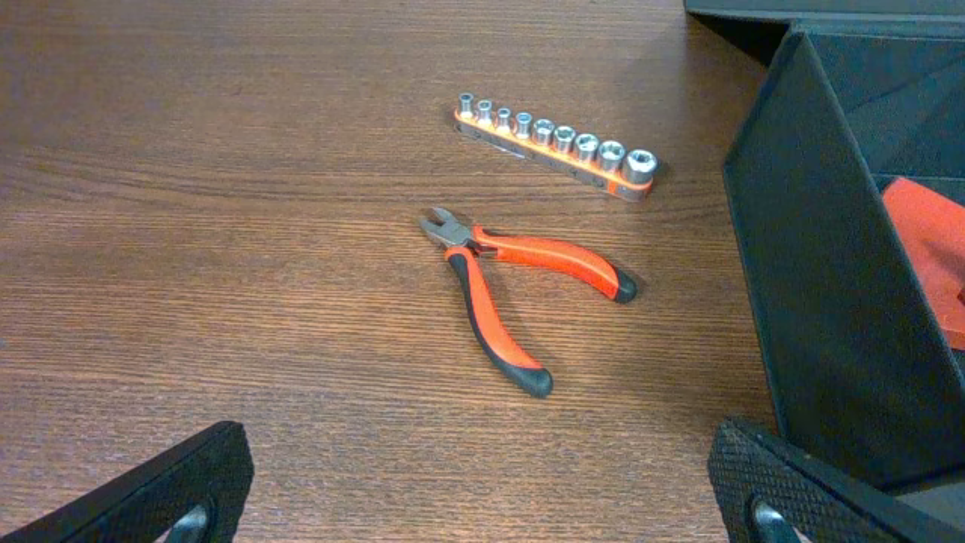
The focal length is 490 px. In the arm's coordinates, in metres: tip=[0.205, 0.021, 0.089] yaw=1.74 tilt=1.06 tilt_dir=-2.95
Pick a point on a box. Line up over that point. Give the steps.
Box: at (849, 361)
Spot straight below the gripper: (488, 520)
Gap right in the picture ≈ 0.119 m
Gap up in the picture ≈ 0.041 m
Picture right, in the arm's axes = (cos(yaw), sin(yaw)) = (cos(1.74), sin(1.74)) = (-0.168, 0.986)
Picture up, in the arm's axes = (-sin(yaw), cos(yaw)) = (-0.986, -0.168)
Move = gap right * picture right + gap up * picture up = 0.119 * (-0.168, 0.986) + 0.041 * (-0.986, -0.168) = (-0.060, 0.110) m
New position = tip + move = (0.205, 0.021) + (-0.060, 0.110) = (0.145, 0.131) m
Distance to move = sqrt((-0.060)^2 + 0.110^2) = 0.125 m
Already lined up (within 0.02 m)? 0.125 >= 0.02, so no
